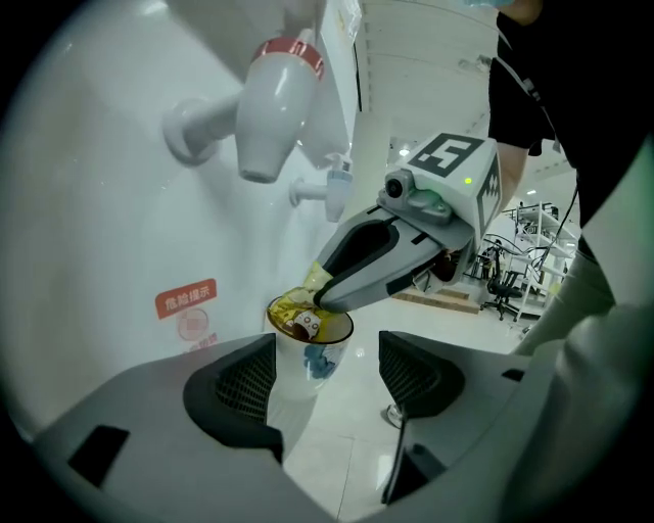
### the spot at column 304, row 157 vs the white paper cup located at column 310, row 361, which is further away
The spot at column 304, row 157.

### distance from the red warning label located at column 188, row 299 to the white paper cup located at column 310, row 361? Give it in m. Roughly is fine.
0.08 m.

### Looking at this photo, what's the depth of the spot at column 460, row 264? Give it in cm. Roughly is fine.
10 cm.

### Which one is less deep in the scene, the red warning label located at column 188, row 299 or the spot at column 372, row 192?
The red warning label located at column 188, row 299.

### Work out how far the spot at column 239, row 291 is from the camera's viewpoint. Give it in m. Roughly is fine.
0.10 m.

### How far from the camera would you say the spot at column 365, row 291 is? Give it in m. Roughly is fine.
0.11 m.

